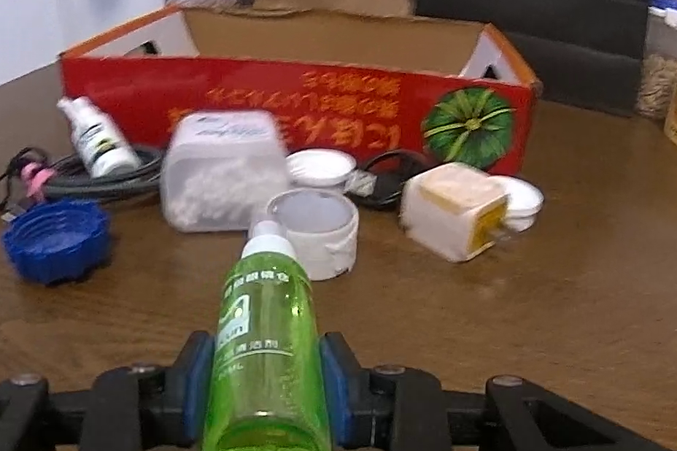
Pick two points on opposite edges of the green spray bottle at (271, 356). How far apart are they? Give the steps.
Physical size ≈ 2.6 cm
Edges: (211, 364), (320, 350)
Size in the image = √((320 − 211)² + (364 − 350)²) = 110 px
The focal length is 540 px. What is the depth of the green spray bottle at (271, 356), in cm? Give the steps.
Distance = focal length × physical size / size in the image = 540 × 2.6 / 110 = 12.8 cm
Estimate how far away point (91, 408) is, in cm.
8.0
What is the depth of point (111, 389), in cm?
8.7
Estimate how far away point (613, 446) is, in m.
0.06
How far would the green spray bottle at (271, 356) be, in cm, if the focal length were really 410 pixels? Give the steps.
Distance = focal length × physical size / size in the image = 410 × 2.6 / 110 = 9.7 cm
